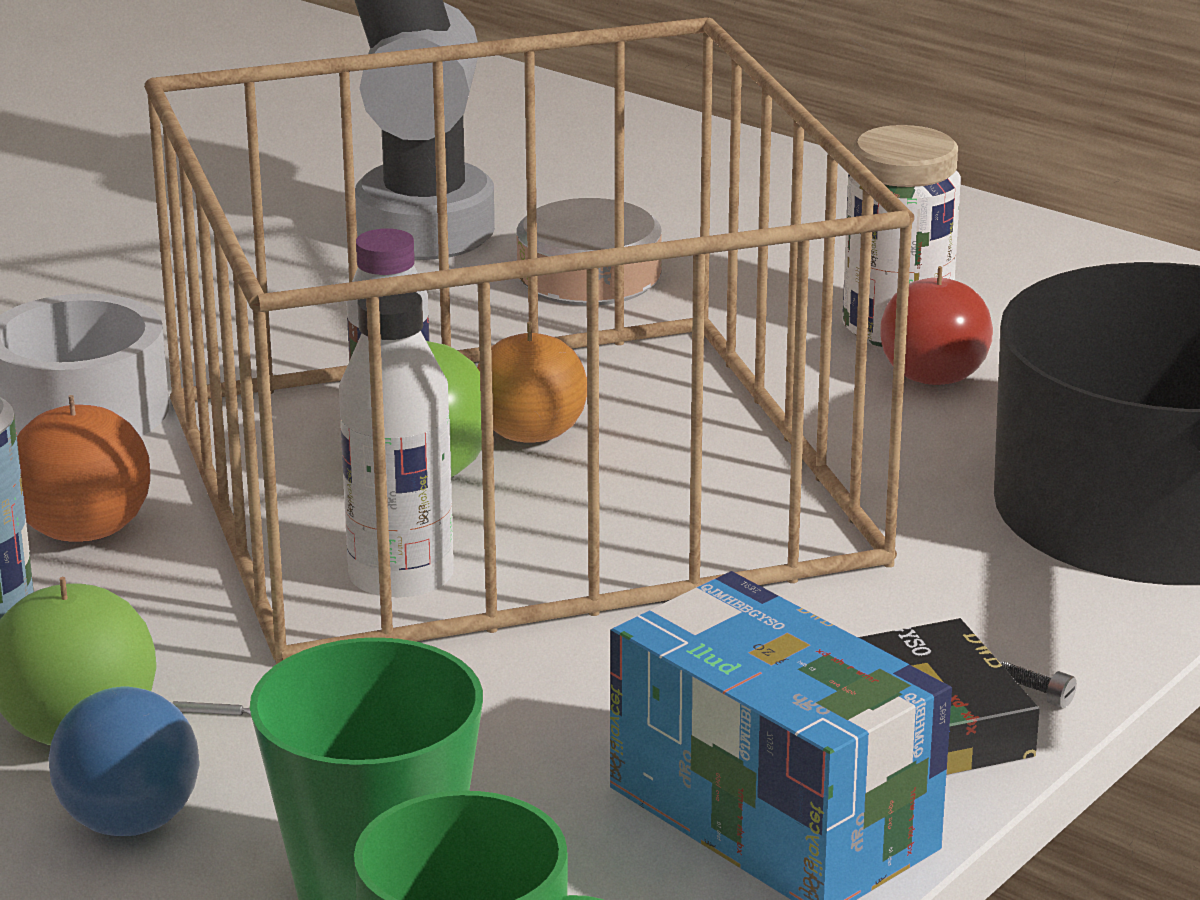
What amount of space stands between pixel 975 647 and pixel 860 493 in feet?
0.642

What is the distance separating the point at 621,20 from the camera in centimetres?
195.1

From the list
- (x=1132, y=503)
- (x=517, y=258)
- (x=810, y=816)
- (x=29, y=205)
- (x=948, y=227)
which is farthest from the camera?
(x=29, y=205)

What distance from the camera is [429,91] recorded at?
167.7 cm

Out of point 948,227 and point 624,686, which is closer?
point 624,686

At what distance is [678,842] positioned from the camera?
3.935ft

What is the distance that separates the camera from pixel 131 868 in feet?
3.886

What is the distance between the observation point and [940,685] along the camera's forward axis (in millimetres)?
1156

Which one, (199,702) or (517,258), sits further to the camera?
(517,258)

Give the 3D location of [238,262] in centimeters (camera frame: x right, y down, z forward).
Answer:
(-15.9, -8.2, 126.6)

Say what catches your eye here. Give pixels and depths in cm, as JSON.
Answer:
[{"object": "cup", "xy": [359, 722], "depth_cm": 117.9}, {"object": "ball", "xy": [124, 761], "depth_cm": 116.8}]

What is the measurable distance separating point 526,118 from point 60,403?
28.9 cm

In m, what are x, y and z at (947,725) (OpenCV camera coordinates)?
(0.141, 0.111, 1.164)

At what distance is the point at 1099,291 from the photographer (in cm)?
148.6

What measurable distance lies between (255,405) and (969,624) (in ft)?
1.398

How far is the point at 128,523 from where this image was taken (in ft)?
4.725

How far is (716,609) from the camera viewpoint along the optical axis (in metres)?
1.209

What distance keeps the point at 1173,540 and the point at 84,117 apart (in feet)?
2.875
